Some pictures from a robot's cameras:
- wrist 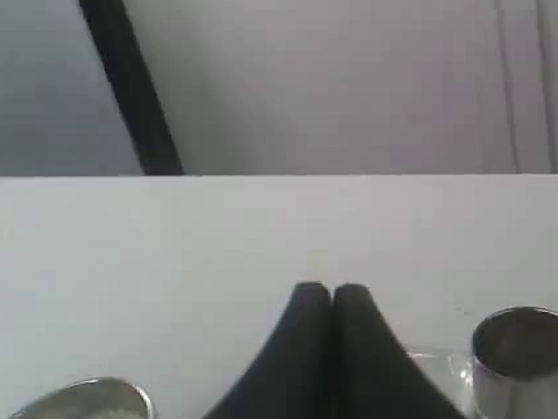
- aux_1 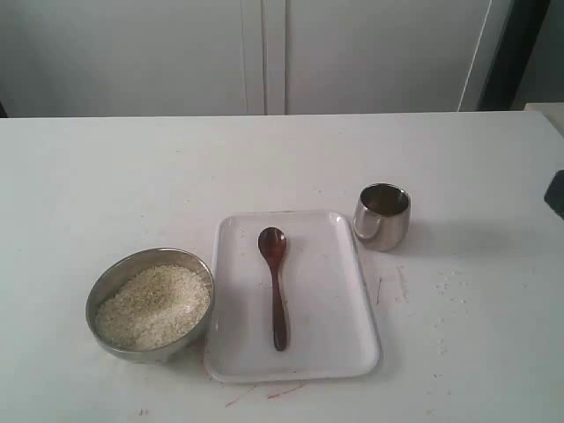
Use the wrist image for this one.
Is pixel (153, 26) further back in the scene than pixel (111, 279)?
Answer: Yes.
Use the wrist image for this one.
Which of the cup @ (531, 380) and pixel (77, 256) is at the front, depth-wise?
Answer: Should be the cup @ (531, 380).
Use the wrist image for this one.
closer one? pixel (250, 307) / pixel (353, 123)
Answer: Pixel (250, 307).
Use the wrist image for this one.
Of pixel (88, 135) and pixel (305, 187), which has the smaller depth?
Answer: Pixel (305, 187) sits closer.
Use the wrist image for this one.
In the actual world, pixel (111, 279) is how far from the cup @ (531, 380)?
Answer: Just about 53.6 cm.
